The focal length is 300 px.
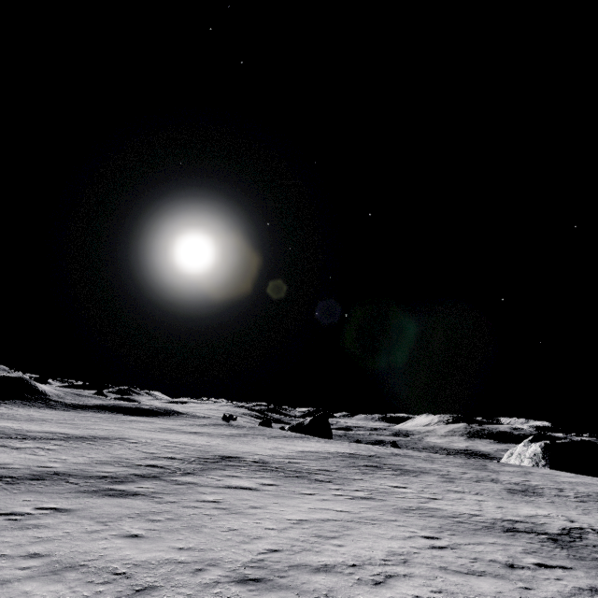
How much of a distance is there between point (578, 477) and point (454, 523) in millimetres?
37402

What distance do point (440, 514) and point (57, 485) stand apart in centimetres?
1817

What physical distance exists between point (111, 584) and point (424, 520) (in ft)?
41.3

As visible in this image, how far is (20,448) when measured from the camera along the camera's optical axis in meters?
20.3

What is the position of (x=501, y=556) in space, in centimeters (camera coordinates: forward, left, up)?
(1007, -681, -867)

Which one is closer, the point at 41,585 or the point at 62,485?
the point at 41,585

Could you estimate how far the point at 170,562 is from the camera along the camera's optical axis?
294 inches

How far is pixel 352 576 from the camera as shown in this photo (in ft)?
25.0

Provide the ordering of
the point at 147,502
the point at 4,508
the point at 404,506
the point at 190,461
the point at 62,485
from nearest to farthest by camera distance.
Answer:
the point at 4,508 → the point at 147,502 → the point at 62,485 → the point at 404,506 → the point at 190,461

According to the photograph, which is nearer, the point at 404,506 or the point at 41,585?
the point at 41,585

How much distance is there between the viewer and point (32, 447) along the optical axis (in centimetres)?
2138

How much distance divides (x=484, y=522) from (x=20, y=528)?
18202mm

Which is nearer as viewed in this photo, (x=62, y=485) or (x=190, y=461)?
(x=62, y=485)

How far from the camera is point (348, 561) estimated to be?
335 inches

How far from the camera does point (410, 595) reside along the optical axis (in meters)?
6.98

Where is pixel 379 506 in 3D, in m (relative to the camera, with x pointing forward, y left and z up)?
(15.22, -4.11, -10.58)

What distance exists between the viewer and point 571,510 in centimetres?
1931

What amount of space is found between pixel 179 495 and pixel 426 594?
10945 mm

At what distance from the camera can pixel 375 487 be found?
20234mm

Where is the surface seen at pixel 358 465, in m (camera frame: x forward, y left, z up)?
(29.30, -5.81, -16.34)

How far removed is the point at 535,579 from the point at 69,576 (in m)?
12.1

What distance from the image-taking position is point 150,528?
9.59 meters

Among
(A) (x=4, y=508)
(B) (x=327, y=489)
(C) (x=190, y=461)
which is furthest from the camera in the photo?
(C) (x=190, y=461)
